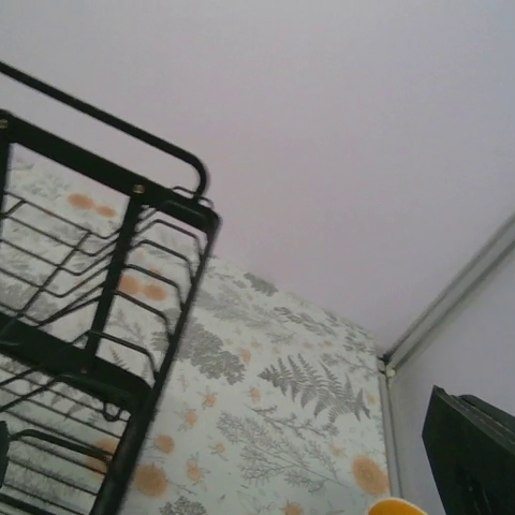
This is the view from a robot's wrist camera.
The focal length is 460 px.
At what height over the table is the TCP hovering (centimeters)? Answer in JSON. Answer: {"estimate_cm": 31.0}
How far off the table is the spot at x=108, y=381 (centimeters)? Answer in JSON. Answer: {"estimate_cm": 5.4}
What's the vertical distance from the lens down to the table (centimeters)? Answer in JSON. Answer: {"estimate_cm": 38.7}
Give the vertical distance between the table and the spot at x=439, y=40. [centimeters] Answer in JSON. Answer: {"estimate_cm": 39.1}
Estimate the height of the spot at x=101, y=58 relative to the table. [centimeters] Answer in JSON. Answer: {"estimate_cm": 19.7}
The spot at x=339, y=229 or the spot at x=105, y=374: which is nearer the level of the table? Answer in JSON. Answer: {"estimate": "spot at x=105, y=374"}
